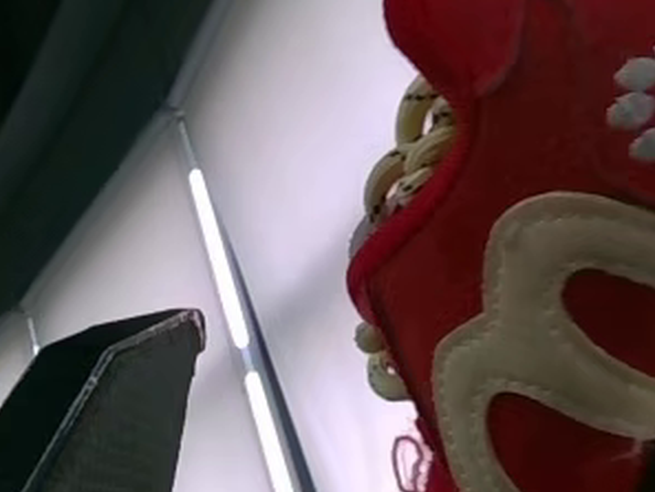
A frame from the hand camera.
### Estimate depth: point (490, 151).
0.107 m

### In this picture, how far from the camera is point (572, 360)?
0.107 m

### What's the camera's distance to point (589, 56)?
0.101 m

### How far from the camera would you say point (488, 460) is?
0.116 m

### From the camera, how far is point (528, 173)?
0.106 m

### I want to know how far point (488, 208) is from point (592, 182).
0.014 m

